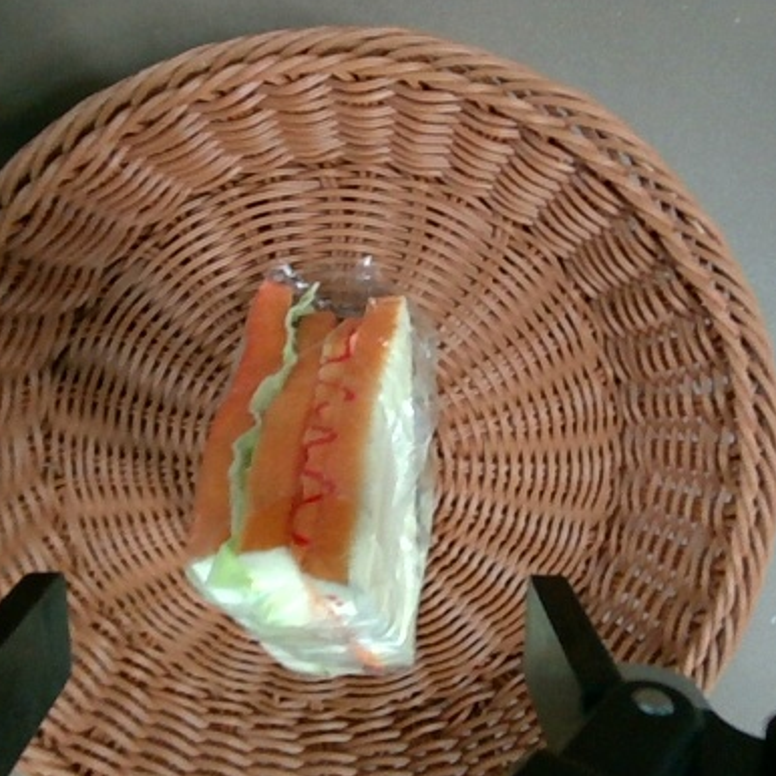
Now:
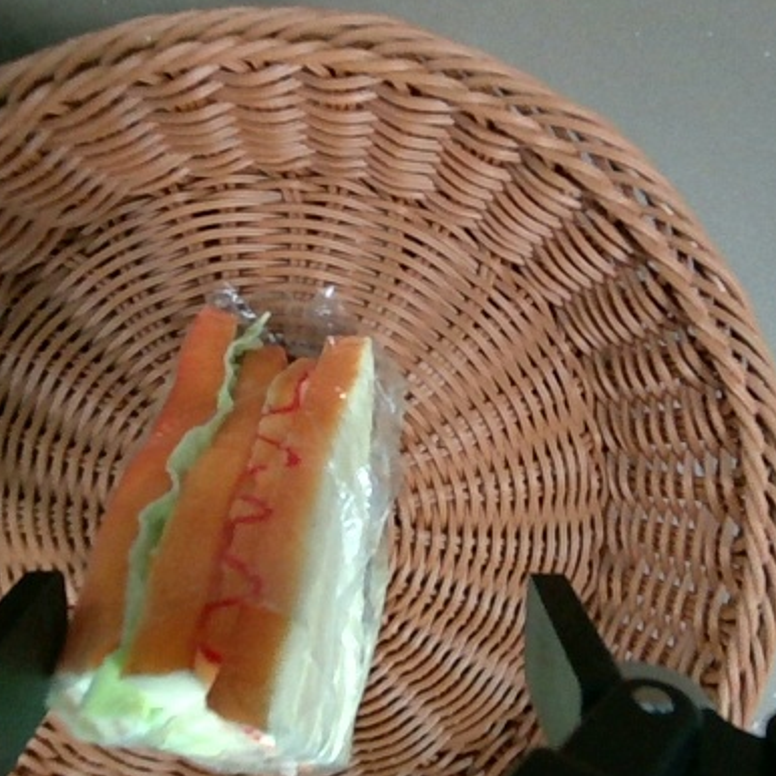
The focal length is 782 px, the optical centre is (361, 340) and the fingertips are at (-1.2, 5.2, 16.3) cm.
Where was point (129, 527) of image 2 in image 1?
[226, 454]
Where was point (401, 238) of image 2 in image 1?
[424, 210]
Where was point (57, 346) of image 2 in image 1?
[142, 326]
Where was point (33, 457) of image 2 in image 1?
[129, 421]
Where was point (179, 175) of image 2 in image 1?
[233, 174]
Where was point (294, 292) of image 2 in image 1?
[337, 264]
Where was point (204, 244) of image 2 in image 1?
[258, 229]
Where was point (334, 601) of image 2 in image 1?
[391, 507]
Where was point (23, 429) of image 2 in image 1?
[119, 397]
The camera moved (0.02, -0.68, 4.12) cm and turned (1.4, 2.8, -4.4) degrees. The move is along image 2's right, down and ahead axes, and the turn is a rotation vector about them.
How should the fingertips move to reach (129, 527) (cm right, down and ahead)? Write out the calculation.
Match in image 1: (226, 454)
Lens distortion: small
Without the rotation = (226, 454) rotated by (-1.4, -2.8, 4.4) degrees = (176, 462)
Parallax in y = 462 - 527 = -65 px
Pixels from centre = 462 - 340 = 122 px
Depth = (focal length * move down - pixels from centre * move ahead) / parallax = (782 * (-0.68) - 122 * 4.12) / (-65) = (-531.76 - 502.64) / (-65) = -1034.4 / (-65) = 15.9 cm
Right of the camera = (x - centre x) * depth / focal length = (129 - 361) * 15.9 / 782 = -4.7 cm
Down from the camera = (y - centre y) * depth / focal length = (527 - 340) * 15.9 / 782 = 3.8 cm
Offset = (right, down, depth) - fingertips = (-4.7, 3.8, 15.9) - (-1.2, 5.2, 16.3) = (-3.5, -1.4, -0.4) cm
Between the fingers? maybe
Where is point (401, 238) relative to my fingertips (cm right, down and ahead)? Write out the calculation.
Match in image 1: (424, 210)
Lens distortion: small
Without the rotation = (424, 210) rotated by (-1.4, -2.8, 4.4) degrees = (395, 234)
Parallax in x = 395 - 401 = -6 px, too small to triangulate
Depth by eye: about 23.9 cm
Right of the camera = (x - centre x) * depth / focal length = (401 - 361) * 23.9 / 782 = 1.2 cm
Down from the camera = (y - centre y) * depth / focal length = (238 - 340) * 23.9 / 782 = -3.1 cm
Offset = (right, down, depth) - fingertips = (1.2, -3.1, 23.9) - (-1.2, 5.2, 16.3) = (2.4, -8.3, 7.6) cm
Between the fingers? no
